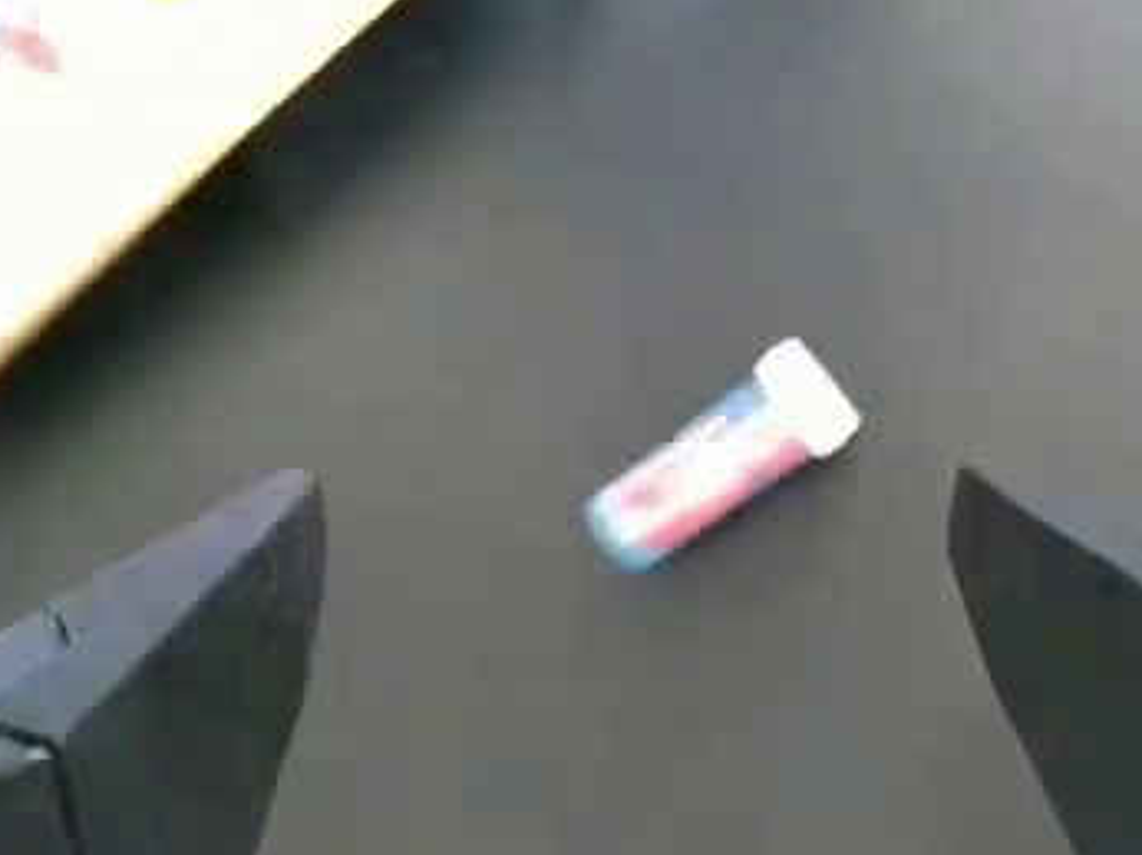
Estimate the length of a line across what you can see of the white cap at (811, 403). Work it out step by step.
Actual size ~ 2.8 cm
Endpoints: (768, 350), (843, 443)
Size in pixels = sqrt((843 - 768)**2 + (443 - 350)**2) = 119 px
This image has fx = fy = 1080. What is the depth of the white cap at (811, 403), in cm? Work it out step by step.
Distance = focal length * actual size / size in pixels = 1080 * 2.8 / 119 = 25.4 cm
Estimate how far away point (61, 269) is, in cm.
42.0
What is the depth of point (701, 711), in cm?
25.0
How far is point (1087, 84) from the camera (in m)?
0.279
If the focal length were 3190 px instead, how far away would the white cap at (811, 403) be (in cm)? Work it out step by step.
Distance = focal length * actual size / size in pixels = 3190 * 2.8 / 119 = 75.1 cm
